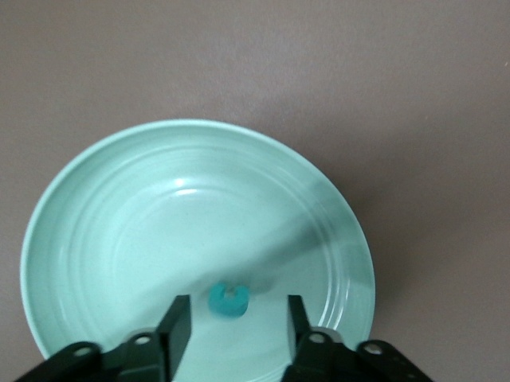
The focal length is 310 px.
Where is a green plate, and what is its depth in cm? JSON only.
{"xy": [181, 206], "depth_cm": 18.3}
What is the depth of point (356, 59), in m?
0.171
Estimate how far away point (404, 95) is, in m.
0.173
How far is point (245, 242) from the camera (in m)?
0.185
